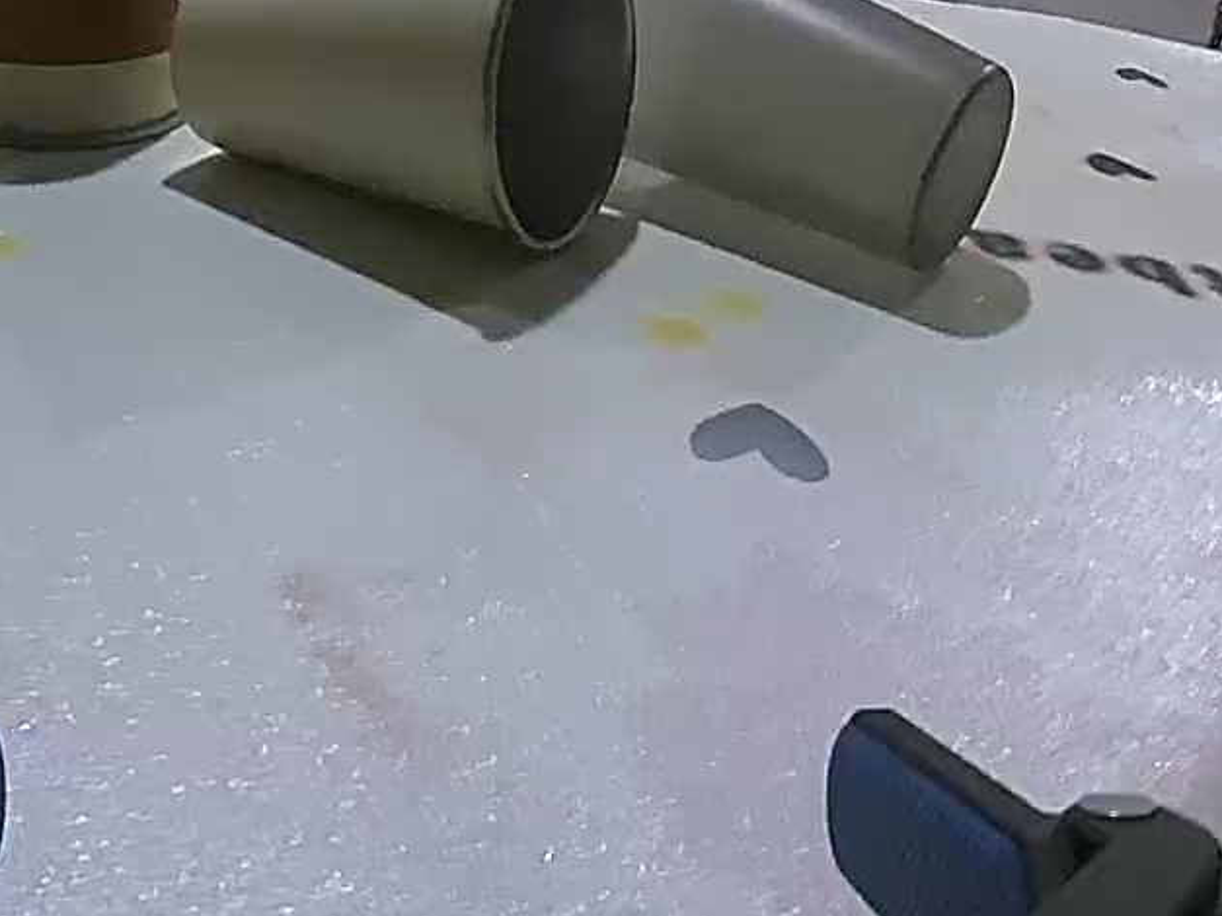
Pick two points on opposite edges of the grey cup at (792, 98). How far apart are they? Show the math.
Actual span: about 10.7 cm
Endpoints: (636, 5), (980, 209)
Span in the image = sqrt((980 - 636)^2 + (209 - 5)^2) = 400 px
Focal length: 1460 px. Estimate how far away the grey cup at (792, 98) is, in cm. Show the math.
Depth = focal length * actual span / span in the image = 1460 * 10.7 / 400 = 39.1 cm
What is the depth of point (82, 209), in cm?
35.6
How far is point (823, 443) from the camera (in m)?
0.287
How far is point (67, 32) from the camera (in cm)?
37.7
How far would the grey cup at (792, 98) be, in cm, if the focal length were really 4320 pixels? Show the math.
Depth = focal length * actual span / span in the image = 4320 * 10.7 / 400 = 115.6 cm
